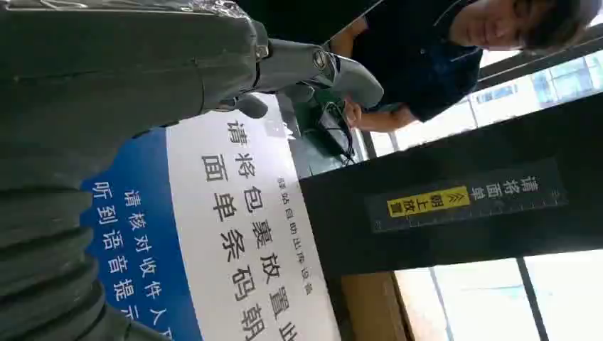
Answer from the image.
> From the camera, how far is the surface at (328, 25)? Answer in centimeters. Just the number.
49.8
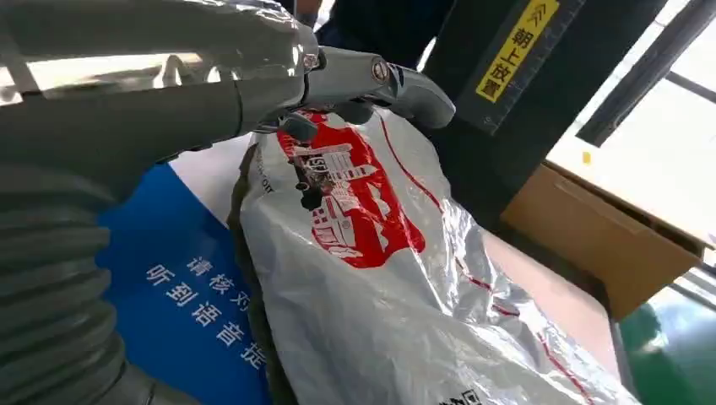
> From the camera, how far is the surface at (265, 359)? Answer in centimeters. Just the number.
19.4
